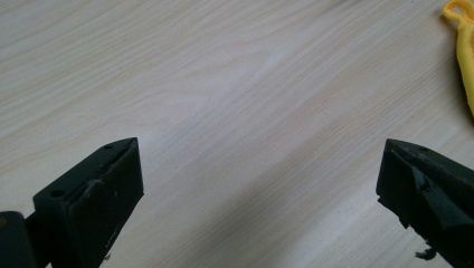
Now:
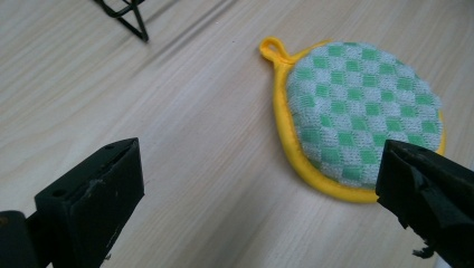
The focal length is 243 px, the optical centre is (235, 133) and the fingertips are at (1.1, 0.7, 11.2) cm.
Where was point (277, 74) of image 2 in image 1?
[464, 32]
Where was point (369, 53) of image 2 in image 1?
out of view
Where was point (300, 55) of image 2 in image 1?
out of view
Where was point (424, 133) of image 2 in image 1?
out of view
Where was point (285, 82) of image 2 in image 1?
[473, 39]
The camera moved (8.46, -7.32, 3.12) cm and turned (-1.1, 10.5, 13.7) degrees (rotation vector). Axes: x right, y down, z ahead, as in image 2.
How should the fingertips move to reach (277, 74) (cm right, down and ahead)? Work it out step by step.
Match in image 1: (464, 32)
Lens distortion: small
Corrected for the turn = (464, 32) rotated by (1.1, -10.5, -13.7) degrees = (368, -1)
Disparity in x = 368 - 277 = 91 px
Pixels from centre = 368 - 235 = 133 px
Depth = (focal length × move right - pixels from centre × move ahead) / disparity = (243 × 8.46 - 133 × 3.12) / 91 = (2055.78 - 414.96) / 91 = 1640.82 / 91 = 18.0 cm
Right of the camera = (x - centre x) × depth / focal length = (277 - 235) × 18.0 / 243 = 3.1 cm
Down from the camera = (y - centre y) × depth / focal length = (74 - 133) × 18.0 / 243 = -4.4 cm
From the fingertips = (right, down, depth) - fingertips = (3.1, -4.4, 18.0) - (1.1, 0.7, 11.2) = (2.0, -5.1, 6.8) cm
Between the fingers? no
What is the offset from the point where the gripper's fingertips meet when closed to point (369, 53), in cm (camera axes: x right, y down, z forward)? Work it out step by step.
Match in image 1: out of view, so can't triangulate
Estimated depth ≈ 17.3 cm
Right of the camera = (x - centre x) × depth / focal length = (369 - 235) × 17.3 / 243 = 9.5 cm
Down from the camera = (y - centre y) × depth / focal length = (53 - 133) × 17.3 / 243 = -5.7 cm
From the fingertips = (right, down, depth) - fingertips = (9.5, -5.7, 17.3) - (1.1, 0.7, 11.2) = (8.4, -6.4, 6.1) cm
Between the fingers? no
